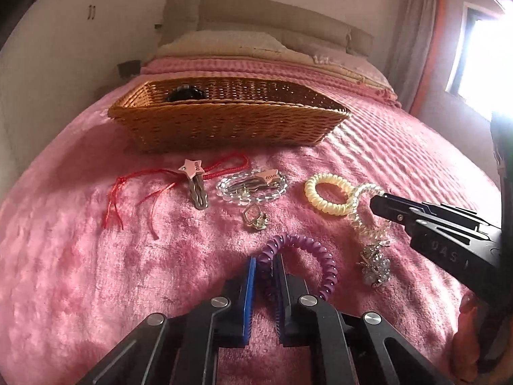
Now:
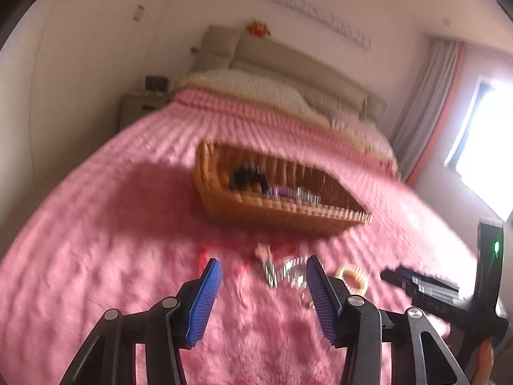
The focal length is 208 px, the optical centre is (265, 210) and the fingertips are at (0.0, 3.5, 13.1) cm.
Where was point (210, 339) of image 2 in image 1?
[104, 281]
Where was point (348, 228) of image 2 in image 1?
[325, 133]
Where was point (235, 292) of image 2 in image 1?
[146, 220]
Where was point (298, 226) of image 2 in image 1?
[251, 135]
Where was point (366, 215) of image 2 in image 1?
[344, 110]
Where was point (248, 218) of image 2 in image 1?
[181, 136]
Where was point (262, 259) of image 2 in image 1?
[188, 175]
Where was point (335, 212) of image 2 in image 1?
[295, 106]
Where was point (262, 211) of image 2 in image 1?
[191, 119]
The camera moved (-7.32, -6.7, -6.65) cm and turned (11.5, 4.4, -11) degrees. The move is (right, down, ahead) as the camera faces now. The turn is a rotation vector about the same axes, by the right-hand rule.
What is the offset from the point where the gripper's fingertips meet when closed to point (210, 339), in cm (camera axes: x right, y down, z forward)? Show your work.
Same point in image 1: (104, 281)
Lens distortion: too large to triangulate
Depth by eye ≈ 14.7 cm
Right of the camera ≈ -4.7 cm
Down from the camera ≈ 10.9 cm
From the fingertips = (right, down, depth) - fingertips = (-4.7, 10.9, 14.7) - (0.0, 3.5, 13.1) = (-4.7, 7.4, 1.6) cm
Between the fingers? no
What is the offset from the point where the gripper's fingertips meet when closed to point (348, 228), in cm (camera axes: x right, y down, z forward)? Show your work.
Same point in image 1: (325, 133)
Lens distortion: too large to triangulate
Depth by eye ≈ 32.8 cm
Right of the camera ≈ 14.0 cm
Down from the camera ≈ 3.0 cm
From the fingertips = (right, down, depth) - fingertips = (14.0, 3.0, 32.8) - (0.0, 3.5, 13.1) = (14.0, -0.5, 19.7) cm
Between the fingers? no
